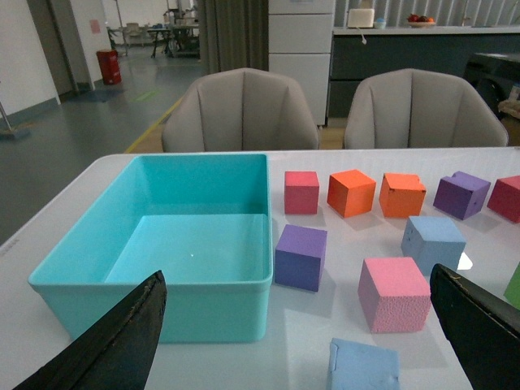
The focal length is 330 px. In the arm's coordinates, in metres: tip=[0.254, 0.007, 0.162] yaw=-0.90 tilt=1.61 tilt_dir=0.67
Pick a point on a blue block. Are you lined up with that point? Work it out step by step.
Blue block: at (432, 239)
Going straight down, the gripper lands: below the image
Offset right in the image: about 0.222 m
Offset up in the image: about 0.265 m
Image right, in the arm's axes = (cos(yaw), sin(yaw)) = (cos(-0.90), sin(-0.90)) = (0.622, -0.783)
Image up, in the arm's axes = (-sin(yaw), cos(yaw)) = (0.783, 0.622)
Move = offset right * image right + offset up * image up = 0.222 * (0.622, -0.783) + 0.265 * (0.783, 0.622) = (0.346, -0.009) m
Target = tip + move = (0.254, 0.007) + (0.346, -0.009) = (0.600, -0.002) m
Distance to move = sqrt(0.346^2 + (-0.009)^2) = 0.346 m
Lined up (within 0.02 m)? 0.346 >= 0.02, so no
